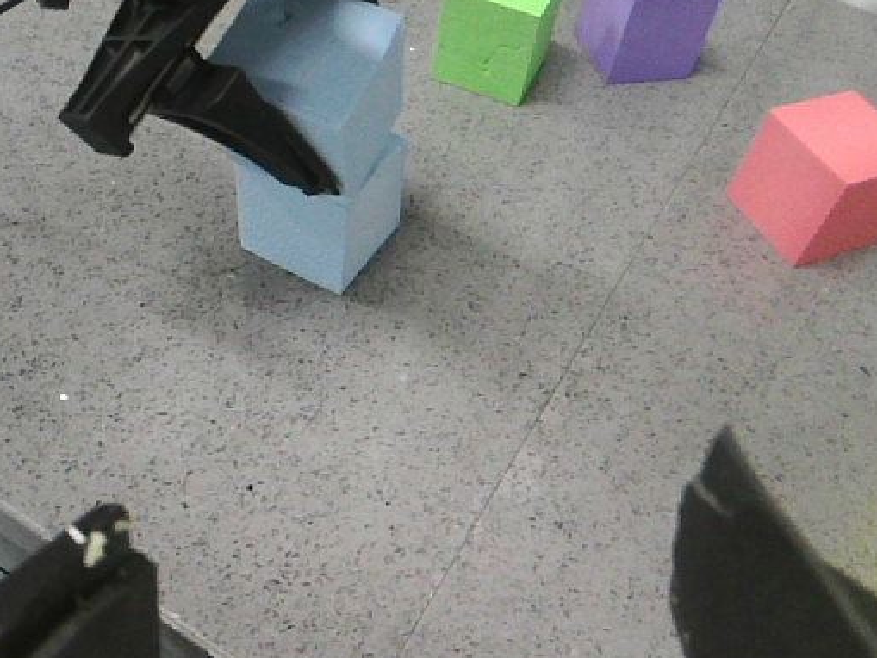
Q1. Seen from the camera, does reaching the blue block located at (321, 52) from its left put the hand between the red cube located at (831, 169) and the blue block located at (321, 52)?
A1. no

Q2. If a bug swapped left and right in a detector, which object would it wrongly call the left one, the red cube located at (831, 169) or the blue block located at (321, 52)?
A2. the red cube

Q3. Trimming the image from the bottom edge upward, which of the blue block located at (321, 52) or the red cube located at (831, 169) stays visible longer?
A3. the blue block

